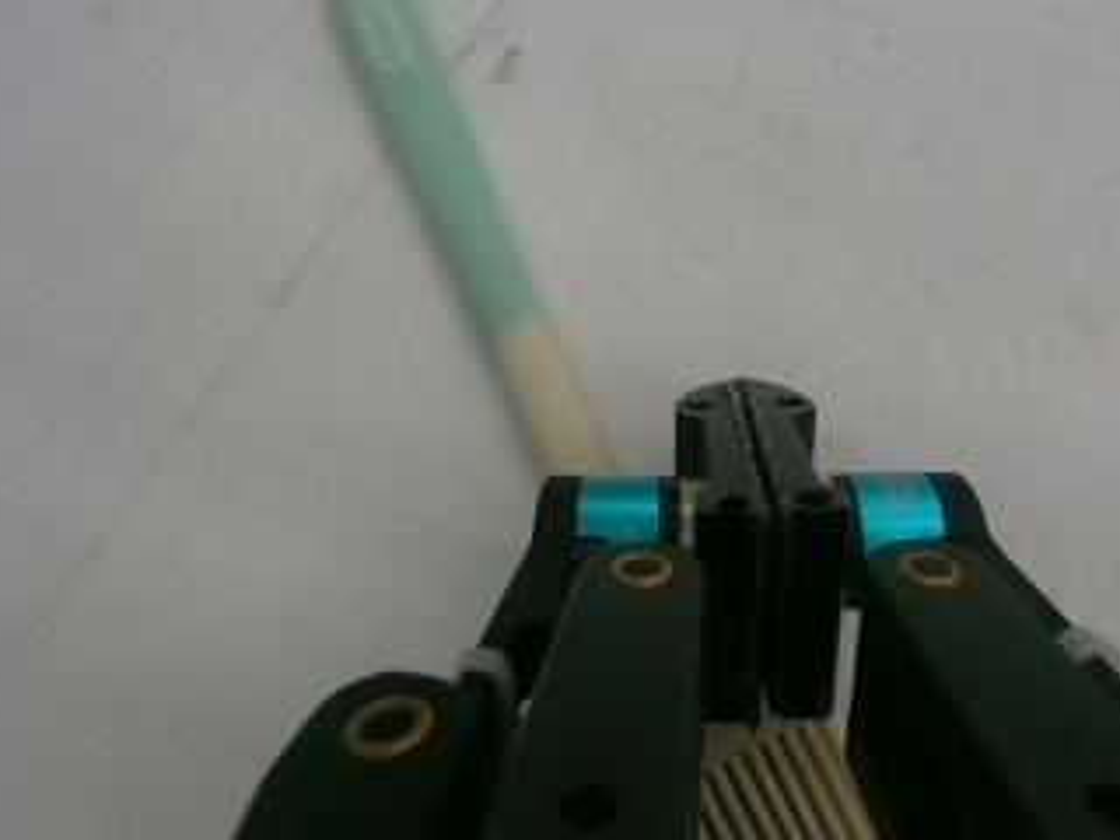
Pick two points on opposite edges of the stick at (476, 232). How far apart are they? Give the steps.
True size ≈ 1.3 cm
Edge pixels: (439, 248), (507, 220)
Apparent size = √((507 − 439)² + (248 − 220)²) = 74 px
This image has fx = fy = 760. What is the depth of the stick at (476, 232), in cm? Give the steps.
Depth = focal length × true size / apparent size = 760 × 1.3 / 74 = 13.4 cm
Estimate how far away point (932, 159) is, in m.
0.140
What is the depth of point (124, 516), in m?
0.112
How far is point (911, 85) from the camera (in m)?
0.148
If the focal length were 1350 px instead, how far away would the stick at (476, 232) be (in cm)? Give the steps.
Depth = focal length × true size / apparent size = 1350 × 1.3 / 74 = 23.7 cm
